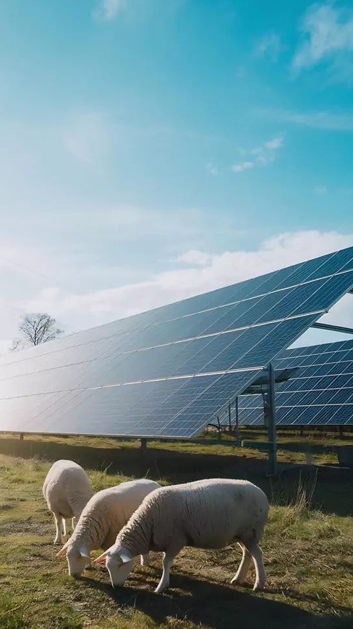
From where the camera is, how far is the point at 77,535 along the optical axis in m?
6.24

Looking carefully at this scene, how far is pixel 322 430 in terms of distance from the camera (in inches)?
1070

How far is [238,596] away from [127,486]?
6.90 feet

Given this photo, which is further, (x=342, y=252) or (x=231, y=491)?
(x=342, y=252)

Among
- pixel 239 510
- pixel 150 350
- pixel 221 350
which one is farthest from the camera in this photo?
pixel 150 350

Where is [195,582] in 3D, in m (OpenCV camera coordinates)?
(0.22, 3.10, 5.99)

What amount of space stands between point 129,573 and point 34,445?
1850 centimetres

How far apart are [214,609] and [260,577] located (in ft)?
2.50

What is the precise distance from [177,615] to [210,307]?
15712mm

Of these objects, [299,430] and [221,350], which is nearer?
[221,350]

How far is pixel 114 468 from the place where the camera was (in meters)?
14.6

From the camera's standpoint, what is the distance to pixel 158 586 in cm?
568

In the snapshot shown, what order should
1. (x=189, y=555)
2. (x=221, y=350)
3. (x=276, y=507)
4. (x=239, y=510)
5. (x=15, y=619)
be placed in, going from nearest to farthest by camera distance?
(x=15, y=619) → (x=239, y=510) → (x=189, y=555) → (x=276, y=507) → (x=221, y=350)

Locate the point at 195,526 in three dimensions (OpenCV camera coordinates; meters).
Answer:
(0.21, 2.37, 5.81)

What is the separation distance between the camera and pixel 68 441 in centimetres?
2488

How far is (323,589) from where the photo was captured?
18.5 ft

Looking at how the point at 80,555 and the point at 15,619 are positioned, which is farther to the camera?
the point at 80,555

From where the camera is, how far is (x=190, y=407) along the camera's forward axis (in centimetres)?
1188

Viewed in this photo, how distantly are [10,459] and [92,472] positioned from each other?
645cm

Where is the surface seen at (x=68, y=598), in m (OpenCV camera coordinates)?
(-1.13, 3.00, 5.43)

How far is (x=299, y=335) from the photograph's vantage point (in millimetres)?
12062

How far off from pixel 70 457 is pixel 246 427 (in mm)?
15973

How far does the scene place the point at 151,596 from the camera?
5584 mm
